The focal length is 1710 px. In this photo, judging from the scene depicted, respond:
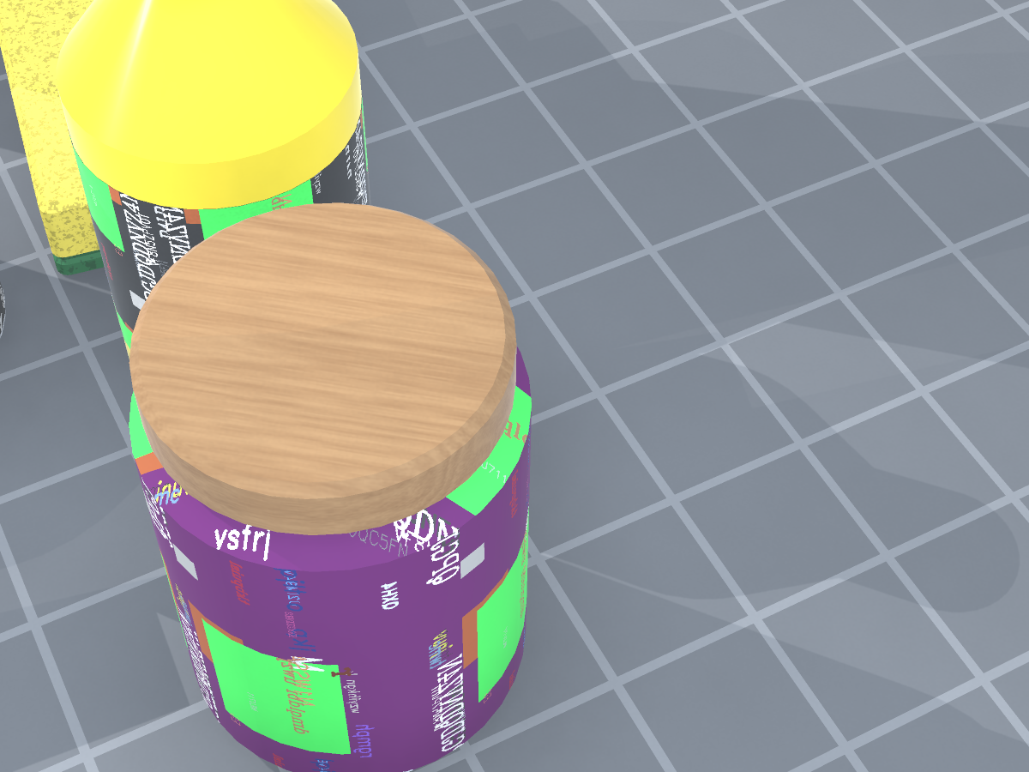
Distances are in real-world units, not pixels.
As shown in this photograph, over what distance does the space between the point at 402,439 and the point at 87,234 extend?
0.629 ft

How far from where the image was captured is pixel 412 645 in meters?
0.33

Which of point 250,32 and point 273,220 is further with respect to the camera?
point 250,32

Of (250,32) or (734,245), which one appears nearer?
(250,32)

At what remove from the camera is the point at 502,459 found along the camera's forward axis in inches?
12.34

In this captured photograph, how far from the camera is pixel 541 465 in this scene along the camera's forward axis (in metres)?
0.42

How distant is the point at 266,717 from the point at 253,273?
0.10 m

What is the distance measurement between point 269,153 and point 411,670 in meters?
0.11

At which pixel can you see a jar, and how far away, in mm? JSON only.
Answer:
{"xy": [339, 482], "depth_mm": 288}

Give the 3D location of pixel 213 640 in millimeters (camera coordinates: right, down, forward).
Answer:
(-59, 50, 337)

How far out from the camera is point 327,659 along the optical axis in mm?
325

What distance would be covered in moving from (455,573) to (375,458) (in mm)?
36

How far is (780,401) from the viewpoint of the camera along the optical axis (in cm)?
43.9

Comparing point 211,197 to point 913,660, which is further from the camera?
point 913,660

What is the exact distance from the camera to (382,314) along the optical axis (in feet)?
1.02

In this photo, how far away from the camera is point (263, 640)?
0.32 metres

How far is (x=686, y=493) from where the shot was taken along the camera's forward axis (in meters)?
0.42

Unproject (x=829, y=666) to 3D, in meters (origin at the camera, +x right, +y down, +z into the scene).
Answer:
(0.072, 0.064, 0.391)
